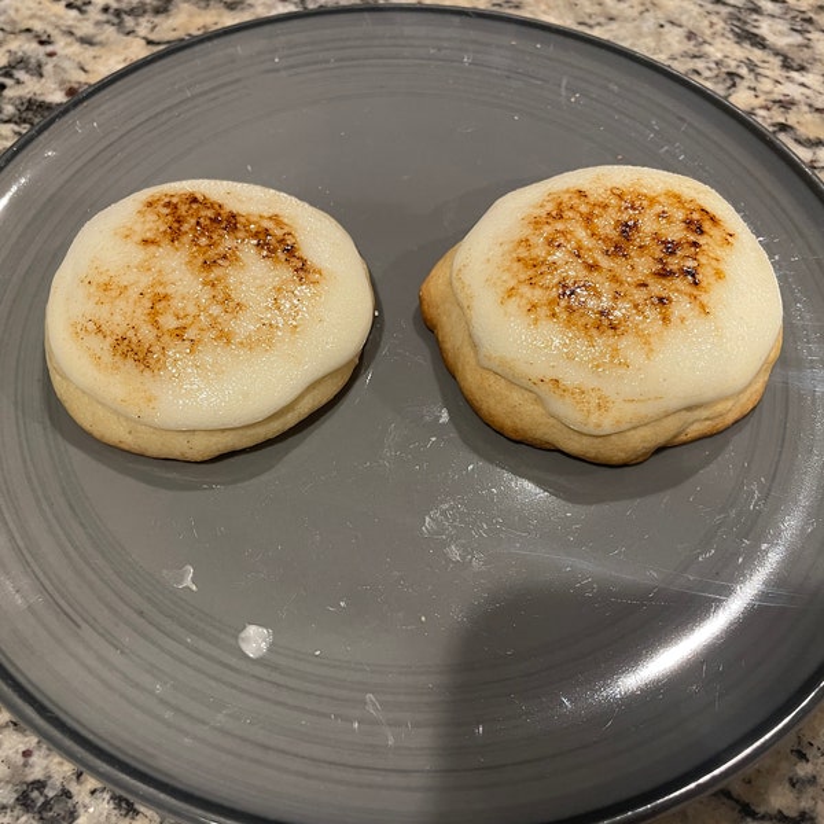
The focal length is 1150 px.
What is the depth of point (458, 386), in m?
0.309
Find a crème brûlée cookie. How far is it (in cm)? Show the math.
Pixel: (607, 312)
Opposite edges: (423, 312), (780, 315)
Span in the image = √((780 - 423)² + (315 - 312)²) = 357 px
Real span ≈ 8.9 cm
Depth = focal length · real span / span in the image = 1150 · 8.9 / 357 = 28.7 cm
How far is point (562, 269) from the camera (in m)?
0.288
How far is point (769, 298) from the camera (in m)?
0.291
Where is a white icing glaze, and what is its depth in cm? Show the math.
Pixel: (208, 304)
Opposite edges: (46, 320), (370, 284)
Span in the image = √((370 - 46)² + (320 - 284)²) = 326 px
Real span ≈ 8.3 cm
Depth = focal length · real span / span in the image = 1150 · 8.3 / 326 = 29.3 cm
